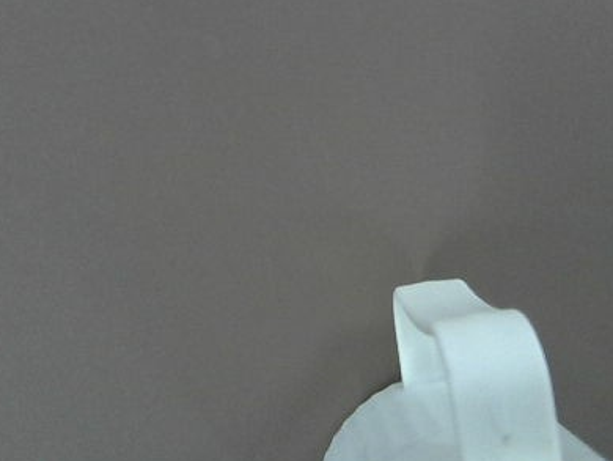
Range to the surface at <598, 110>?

That's 0.219 m.

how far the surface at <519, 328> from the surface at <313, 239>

Close to 0.075 m.

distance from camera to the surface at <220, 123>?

About 0.215 m from the camera.

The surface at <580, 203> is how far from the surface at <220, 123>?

Just about 0.110 m.

